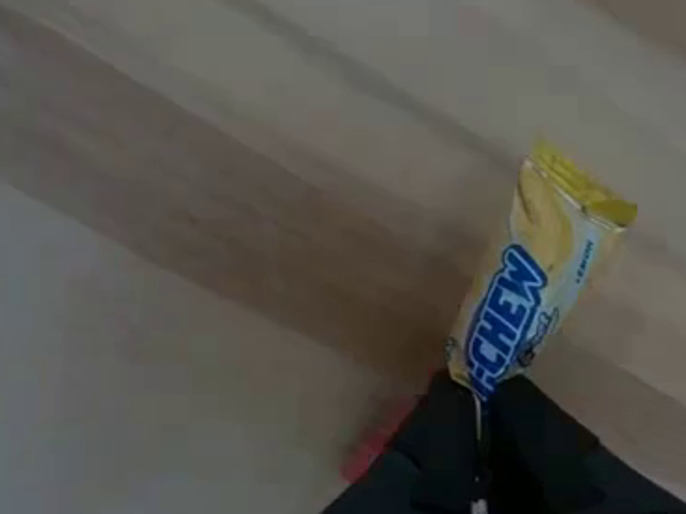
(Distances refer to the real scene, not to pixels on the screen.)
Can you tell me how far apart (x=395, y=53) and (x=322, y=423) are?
0.074 metres

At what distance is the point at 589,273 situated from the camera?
96 millimetres

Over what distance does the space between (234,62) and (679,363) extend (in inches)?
4.34

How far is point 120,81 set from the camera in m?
0.116

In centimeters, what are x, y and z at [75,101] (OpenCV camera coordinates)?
(-4.8, -2.8, 11.6)

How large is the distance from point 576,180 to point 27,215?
98 millimetres

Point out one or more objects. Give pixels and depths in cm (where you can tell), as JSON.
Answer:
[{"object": "yellow candy", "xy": [535, 286], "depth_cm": 9.3}, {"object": "table", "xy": [81, 357], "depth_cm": 11.8}, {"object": "red scrap", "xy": [369, 451]}]

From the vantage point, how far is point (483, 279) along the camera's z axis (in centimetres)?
9.7

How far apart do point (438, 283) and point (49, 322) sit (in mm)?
74

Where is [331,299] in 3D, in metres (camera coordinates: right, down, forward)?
(-0.002, 0.009, 0.120)

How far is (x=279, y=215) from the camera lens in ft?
0.390

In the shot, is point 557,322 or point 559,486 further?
point 557,322

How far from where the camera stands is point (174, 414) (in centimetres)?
12.0

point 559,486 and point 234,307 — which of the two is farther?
point 234,307

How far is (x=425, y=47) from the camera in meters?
0.119

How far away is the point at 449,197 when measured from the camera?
12.0 cm

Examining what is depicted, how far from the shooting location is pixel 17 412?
0.388 ft

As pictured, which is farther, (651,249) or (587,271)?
(651,249)
